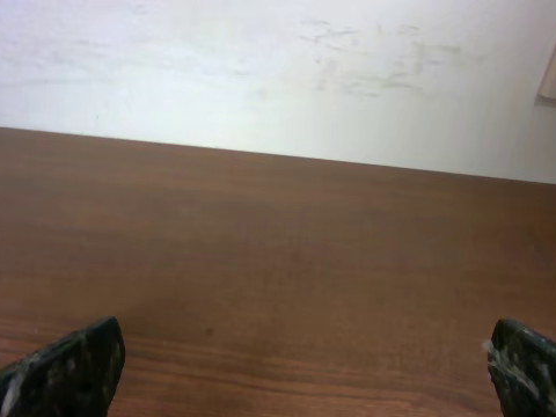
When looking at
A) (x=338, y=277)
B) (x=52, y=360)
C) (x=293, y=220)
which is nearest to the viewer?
(x=52, y=360)

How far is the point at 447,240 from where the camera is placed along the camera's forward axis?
44.1 centimetres

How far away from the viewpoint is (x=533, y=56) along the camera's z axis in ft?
1.663

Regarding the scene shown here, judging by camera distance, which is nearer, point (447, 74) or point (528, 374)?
point (528, 374)

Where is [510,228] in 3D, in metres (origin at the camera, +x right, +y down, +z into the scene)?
(0.306, 0.027, 0.469)

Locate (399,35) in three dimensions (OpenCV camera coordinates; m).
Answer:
(0.172, -0.245, 0.517)

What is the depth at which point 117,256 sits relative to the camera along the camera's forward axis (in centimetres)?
38.7

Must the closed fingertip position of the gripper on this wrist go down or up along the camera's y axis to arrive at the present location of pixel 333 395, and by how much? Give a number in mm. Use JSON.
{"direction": "down", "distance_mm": 99}

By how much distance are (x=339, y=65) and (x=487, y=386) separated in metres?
0.446

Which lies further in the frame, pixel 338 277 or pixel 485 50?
pixel 485 50

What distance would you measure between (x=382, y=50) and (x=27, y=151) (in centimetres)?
54.4

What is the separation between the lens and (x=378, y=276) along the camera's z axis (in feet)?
1.241

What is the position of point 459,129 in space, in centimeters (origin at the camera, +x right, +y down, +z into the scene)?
(28.7, -12.5, 57.1)

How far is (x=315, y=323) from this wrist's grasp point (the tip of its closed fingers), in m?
0.238

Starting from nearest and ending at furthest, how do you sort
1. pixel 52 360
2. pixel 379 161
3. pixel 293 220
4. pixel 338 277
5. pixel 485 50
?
pixel 52 360 < pixel 338 277 < pixel 293 220 < pixel 485 50 < pixel 379 161

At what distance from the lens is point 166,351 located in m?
0.293

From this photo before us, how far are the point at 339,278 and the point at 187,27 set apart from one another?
1.371 feet

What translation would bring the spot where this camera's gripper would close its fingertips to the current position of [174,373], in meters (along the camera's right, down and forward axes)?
(-0.082, 0.085, 0.183)

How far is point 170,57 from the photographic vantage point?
569 millimetres

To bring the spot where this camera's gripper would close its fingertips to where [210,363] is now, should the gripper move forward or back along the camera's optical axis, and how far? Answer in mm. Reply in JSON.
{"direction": "forward", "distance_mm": 191}

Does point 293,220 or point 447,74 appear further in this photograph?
point 447,74

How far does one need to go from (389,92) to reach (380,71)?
3.4 centimetres

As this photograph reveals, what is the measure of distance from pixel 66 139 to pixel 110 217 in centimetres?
26.5

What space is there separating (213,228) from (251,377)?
0.196 metres

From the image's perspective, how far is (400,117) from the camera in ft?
1.878

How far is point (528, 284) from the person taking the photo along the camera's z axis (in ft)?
1.231

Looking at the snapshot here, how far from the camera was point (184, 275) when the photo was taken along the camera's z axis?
369 millimetres
